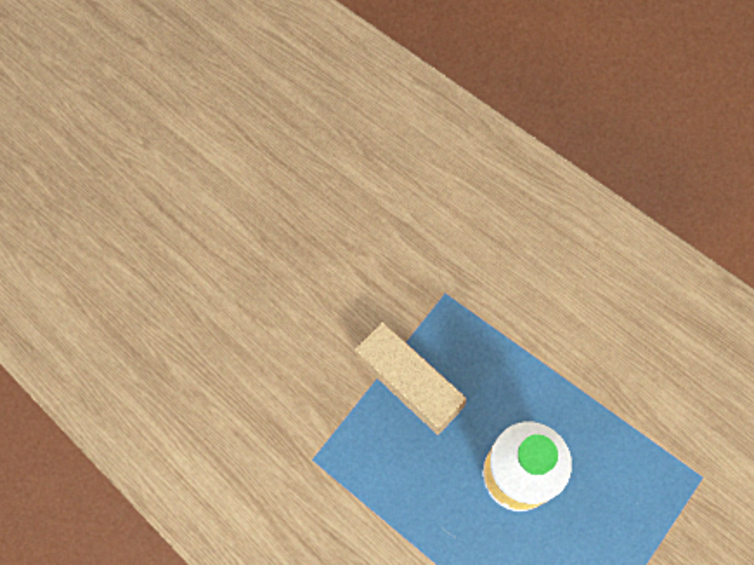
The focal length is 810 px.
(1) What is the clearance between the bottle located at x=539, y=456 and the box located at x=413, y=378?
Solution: 2 in
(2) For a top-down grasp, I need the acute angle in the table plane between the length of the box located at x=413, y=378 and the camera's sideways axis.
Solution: 44°
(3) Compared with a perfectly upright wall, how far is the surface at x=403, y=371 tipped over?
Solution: 90°
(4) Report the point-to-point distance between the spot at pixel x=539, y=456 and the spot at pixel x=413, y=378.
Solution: 6 in
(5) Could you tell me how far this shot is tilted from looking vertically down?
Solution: 20°
